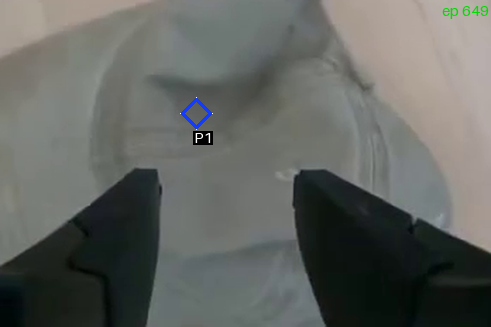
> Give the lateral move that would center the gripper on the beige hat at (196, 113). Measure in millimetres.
Left by 5 millimetres.
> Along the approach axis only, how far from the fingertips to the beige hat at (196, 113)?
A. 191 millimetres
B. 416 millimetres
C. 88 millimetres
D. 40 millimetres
C
